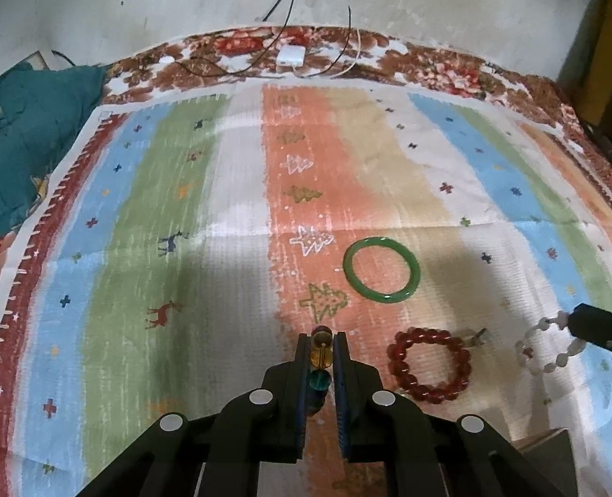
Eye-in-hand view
Tell me the distance from the viewpoint to the white charger @ (290,54). (in m)
Answer: 0.652
Tell me how far it is between the white charger @ (290,54) and the spot at (462,317). (in m)
Answer: 0.745
Need depth of the striped cloth @ (202,264) from the camera. (in m)
Answer: 0.261
how much deeper in the frame is the spot at (462,175) than the spot at (206,192)
(in m)
Answer: 0.055
distance from camera to the spot at (172,244), in m?
Answer: 0.274
I'd like the distance from the camera to the spot at (462,317). (in m)
Answer: 0.238
Order the spot at (279,251) and the spot at (257,178) by distance to the camera: which is closest?
Answer: spot at (279,251)
Compute the depth of the spot at (361,233) in camera coordinates. (in m)
Answer: 0.296
